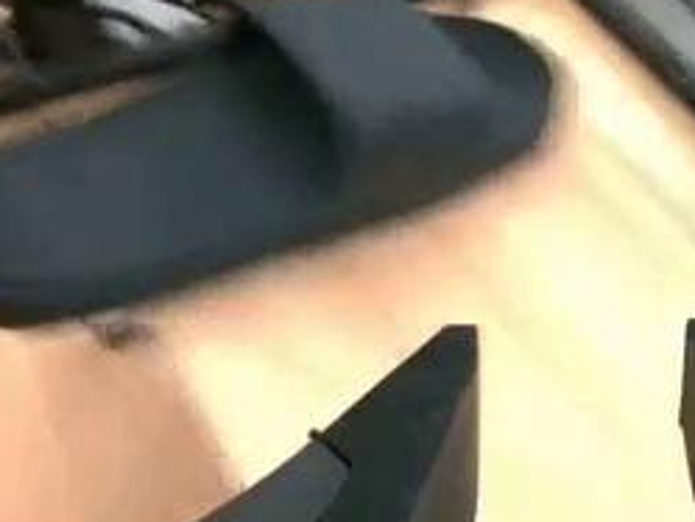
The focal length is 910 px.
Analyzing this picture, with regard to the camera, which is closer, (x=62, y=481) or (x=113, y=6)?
(x=62, y=481)

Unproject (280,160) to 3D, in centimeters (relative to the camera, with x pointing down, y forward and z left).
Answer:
(-3.6, 33.1, 2.3)

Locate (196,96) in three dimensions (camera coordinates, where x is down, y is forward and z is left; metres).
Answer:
(-0.062, 0.350, 0.055)

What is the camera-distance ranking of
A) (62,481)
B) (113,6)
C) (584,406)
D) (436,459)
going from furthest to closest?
(113,6)
(62,481)
(584,406)
(436,459)

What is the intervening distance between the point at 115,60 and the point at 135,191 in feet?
0.979

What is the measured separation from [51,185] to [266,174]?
0.231ft

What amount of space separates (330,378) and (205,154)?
9.3cm

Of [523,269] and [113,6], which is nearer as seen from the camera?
[523,269]

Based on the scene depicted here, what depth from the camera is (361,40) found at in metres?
0.324

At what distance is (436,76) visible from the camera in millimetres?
323

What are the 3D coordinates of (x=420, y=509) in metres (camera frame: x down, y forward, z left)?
(0.018, 0.066, -0.005)

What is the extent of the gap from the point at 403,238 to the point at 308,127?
5.5 centimetres

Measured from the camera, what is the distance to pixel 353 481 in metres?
0.068

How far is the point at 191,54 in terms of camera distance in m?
0.612

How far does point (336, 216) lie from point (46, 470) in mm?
214

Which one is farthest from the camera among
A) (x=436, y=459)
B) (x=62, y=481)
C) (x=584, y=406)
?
(x=62, y=481)

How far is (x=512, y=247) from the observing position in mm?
343

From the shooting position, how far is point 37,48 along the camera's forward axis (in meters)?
0.579

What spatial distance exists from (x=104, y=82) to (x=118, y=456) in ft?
0.836

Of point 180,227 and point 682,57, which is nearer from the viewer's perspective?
point 180,227

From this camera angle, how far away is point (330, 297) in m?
0.326

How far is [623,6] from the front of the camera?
65.6 centimetres

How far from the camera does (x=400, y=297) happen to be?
32.7cm
